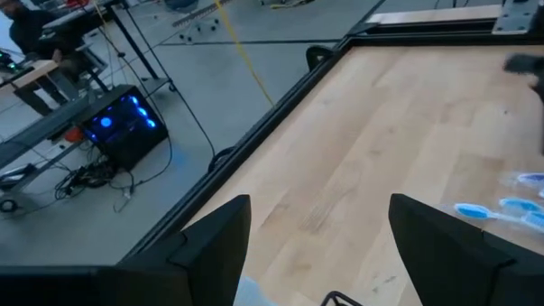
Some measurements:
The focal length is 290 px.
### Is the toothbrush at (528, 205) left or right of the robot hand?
Right.

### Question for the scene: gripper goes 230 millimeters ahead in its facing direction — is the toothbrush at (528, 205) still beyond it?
No.

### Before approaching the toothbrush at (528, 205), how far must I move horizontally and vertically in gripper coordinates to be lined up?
Right: 225 millimeters; down: 92 millimeters.

